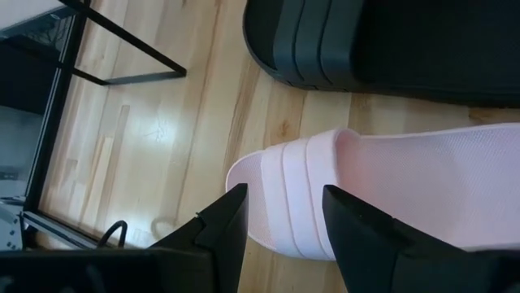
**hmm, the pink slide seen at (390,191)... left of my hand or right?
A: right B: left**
A

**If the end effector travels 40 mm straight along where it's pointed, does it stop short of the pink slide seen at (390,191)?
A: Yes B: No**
A

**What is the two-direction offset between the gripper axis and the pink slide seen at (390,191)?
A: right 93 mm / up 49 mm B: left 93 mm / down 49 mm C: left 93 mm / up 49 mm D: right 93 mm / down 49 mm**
D

